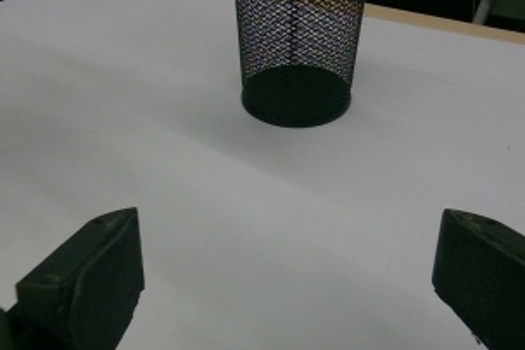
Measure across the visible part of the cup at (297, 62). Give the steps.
True size ≈ 7.5 cm
Opposite edges: (240, 62), (354, 62)
Size in the image = 354 − 240 = 114 px
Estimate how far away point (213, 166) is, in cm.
23.6
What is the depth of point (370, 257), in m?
0.185
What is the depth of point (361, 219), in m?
0.202
